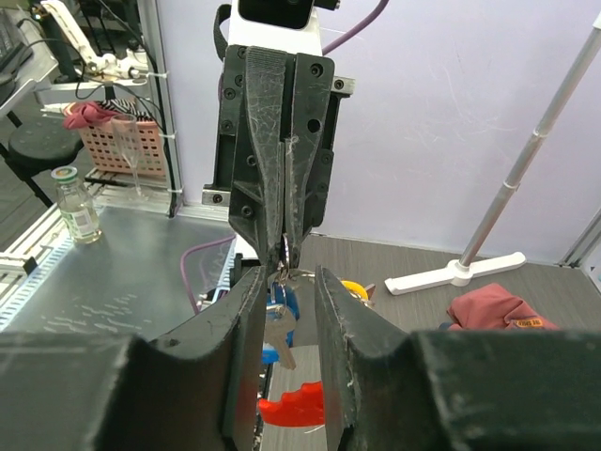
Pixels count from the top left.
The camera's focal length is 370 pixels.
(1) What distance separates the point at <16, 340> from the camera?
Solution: 3.4 centimeters
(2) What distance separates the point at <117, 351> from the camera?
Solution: 3.4 centimeters
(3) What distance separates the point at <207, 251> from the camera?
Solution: 82.4 centimeters
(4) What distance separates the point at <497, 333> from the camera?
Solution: 3.5 centimeters
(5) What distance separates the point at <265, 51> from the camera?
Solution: 19.3 centimeters
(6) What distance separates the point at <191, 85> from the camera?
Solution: 75.4 centimeters
